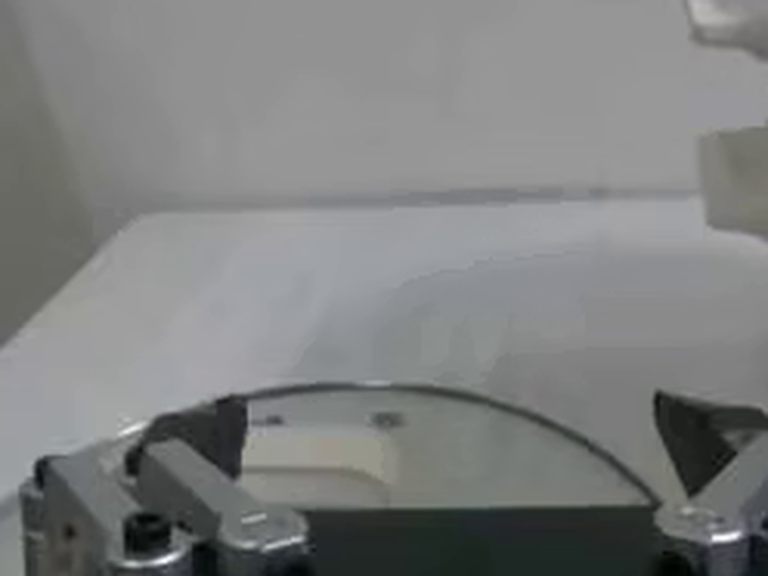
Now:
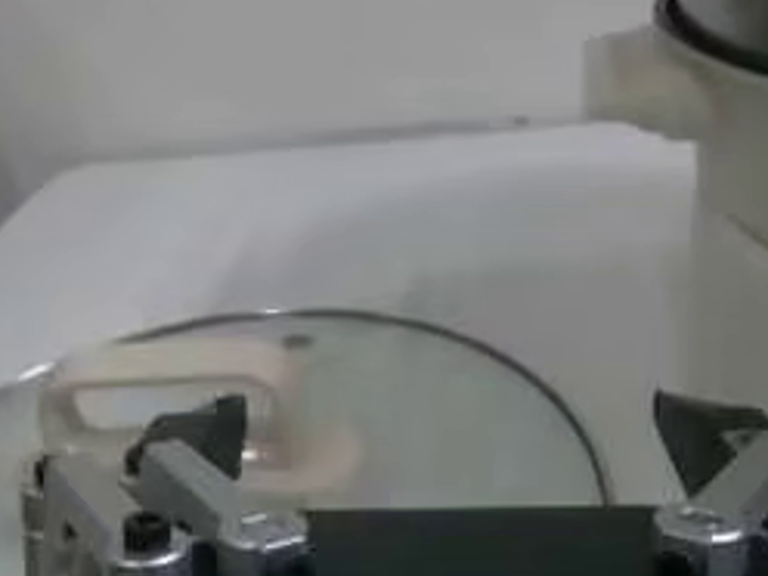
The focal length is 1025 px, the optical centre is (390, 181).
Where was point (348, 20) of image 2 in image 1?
[432, 80]
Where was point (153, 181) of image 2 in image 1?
[230, 232]
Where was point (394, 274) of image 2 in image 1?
[479, 348]
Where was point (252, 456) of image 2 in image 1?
hidden
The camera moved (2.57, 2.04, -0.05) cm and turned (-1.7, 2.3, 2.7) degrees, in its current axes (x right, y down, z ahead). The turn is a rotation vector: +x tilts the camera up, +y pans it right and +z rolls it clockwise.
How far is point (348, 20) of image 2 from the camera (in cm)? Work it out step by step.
Same point in image 1: (432, 80)
Lens distortion: small
With the camera's turn undone = (432, 80) rotated by (1.7, -2.3, -2.7) degrees = (385, 48)
Shift in x = 385 − 348 = 37 px
Pixels from centre = 385 − 390 = -5 px
Depth = (focal length × move right − pixels from centre × move ahead) / shift = (1025 × 2.57 − (-5) × (-0.05)) / 37 = (2634.25 − 0.25) / 37 = 2634 / 37 = 71.2 cm
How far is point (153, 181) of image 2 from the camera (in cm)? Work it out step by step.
Same point in image 1: (230, 232)
Lens distortion: small
With the camera's turn undone = (230, 232) rotated by (1.7, -2.3, -2.7) degrees = (190, 210)
Shift in x = 190 − 153 = 37 px
Pixels from centre = 190 − 390 = -200 px
Depth = (focal length × move right − pixels from centre × move ahead) / shift = (1025 × 2.57 − (-200) × (-0.05)) / 37 = (2634.25 − 10) / 37 = 2624.25 / 37 = 70.9 cm
